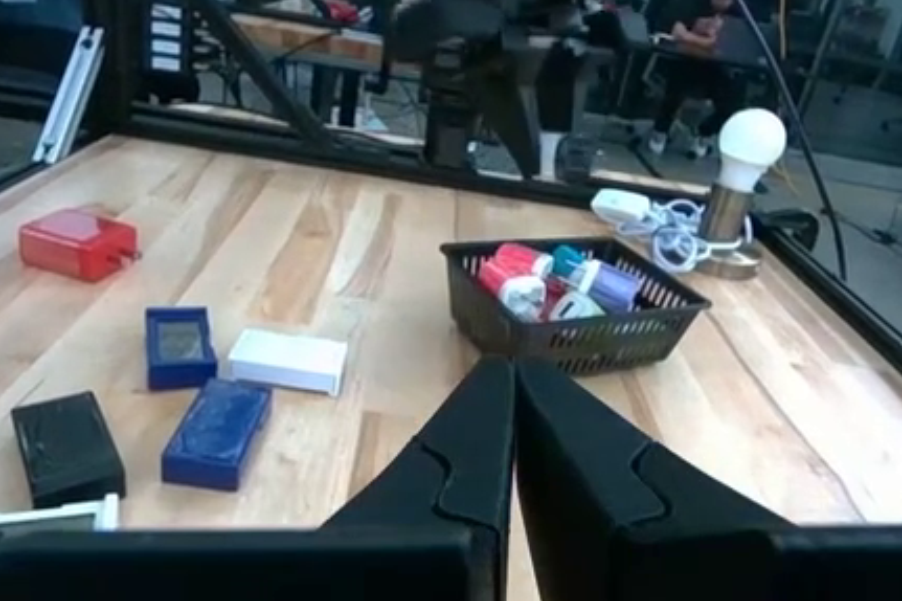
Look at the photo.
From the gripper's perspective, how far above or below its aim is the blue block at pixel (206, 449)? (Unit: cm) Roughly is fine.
down: 12 centimeters
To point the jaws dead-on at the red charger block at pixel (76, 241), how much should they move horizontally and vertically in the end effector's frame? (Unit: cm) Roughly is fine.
left: 26 centimeters, then down: 7 centimeters
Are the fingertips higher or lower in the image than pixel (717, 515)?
higher
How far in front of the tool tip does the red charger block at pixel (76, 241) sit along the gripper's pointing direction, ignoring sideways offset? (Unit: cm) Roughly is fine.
32 centimeters
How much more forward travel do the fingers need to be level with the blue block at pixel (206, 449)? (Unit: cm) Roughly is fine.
16 centimeters
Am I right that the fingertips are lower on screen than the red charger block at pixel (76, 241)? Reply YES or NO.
YES
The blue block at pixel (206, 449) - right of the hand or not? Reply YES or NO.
NO
